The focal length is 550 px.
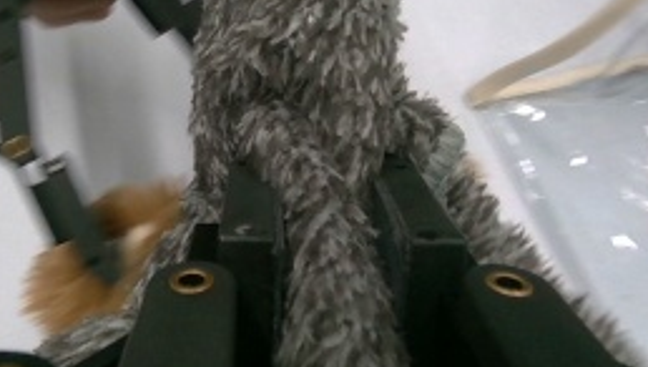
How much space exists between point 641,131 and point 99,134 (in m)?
0.30

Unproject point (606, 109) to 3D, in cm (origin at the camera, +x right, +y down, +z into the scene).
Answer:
(16.0, -4.3, 32.9)

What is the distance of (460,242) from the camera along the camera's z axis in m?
0.07

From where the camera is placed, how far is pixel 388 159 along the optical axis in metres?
0.10

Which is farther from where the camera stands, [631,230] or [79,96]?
[631,230]

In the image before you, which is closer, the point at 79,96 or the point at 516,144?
the point at 79,96

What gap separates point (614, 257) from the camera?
0.923 feet

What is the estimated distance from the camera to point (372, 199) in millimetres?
89

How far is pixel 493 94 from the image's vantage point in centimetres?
30.0

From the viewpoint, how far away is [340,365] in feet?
0.22

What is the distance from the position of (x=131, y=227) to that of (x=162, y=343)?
11.0 centimetres

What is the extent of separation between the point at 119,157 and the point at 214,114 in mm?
176

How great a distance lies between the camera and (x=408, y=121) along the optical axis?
0.328 feet

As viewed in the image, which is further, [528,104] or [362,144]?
[528,104]

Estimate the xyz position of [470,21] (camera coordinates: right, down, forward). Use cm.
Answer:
(9.0, -10.1, 34.5)

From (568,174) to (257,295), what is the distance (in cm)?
26.6

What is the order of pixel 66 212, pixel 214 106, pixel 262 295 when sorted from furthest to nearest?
pixel 66 212
pixel 214 106
pixel 262 295

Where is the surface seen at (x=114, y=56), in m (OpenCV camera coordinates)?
(-0.112, -0.068, 0.278)

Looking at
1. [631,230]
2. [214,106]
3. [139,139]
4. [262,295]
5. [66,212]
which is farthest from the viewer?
[631,230]

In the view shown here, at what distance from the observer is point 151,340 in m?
0.06

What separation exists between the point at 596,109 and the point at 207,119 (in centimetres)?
29.3

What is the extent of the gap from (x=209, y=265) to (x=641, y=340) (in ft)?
0.84

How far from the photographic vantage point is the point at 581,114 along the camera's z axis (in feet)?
1.06
